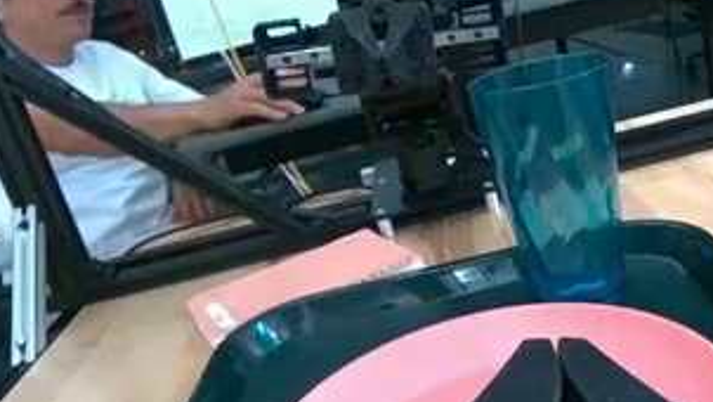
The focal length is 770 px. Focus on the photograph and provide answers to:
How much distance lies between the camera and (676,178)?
0.682 meters

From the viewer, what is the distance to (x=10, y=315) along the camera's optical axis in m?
0.788

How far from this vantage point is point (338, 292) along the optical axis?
59.3 cm

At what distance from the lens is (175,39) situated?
3015 millimetres

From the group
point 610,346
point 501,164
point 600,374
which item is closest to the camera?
point 600,374

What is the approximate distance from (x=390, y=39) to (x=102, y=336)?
37.3 cm

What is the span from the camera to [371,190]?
0.830 meters

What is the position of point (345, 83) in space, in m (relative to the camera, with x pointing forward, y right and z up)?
(0.568, -0.005, 0.084)

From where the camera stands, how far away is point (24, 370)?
690 mm

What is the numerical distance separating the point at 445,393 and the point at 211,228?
1.642 ft

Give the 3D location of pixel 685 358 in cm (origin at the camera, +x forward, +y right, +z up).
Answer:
(37.6, 17.2, -8.2)

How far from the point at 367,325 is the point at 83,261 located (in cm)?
35.5

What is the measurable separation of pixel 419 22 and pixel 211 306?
0.994ft

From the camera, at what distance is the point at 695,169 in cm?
69.5

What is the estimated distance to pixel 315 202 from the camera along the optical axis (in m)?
0.876

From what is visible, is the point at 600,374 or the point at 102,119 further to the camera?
the point at 102,119

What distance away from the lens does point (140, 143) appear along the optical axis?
2.525ft

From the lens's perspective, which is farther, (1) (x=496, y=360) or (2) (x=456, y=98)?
(2) (x=456, y=98)

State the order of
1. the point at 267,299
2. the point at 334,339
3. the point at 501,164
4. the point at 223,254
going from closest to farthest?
1. the point at 501,164
2. the point at 334,339
3. the point at 267,299
4. the point at 223,254

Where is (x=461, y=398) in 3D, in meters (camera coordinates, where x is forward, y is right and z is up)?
(0.436, 0.061, -0.114)

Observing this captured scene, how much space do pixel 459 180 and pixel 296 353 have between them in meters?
0.275

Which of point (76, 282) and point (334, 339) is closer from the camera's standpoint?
point (334, 339)

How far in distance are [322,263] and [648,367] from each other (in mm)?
369
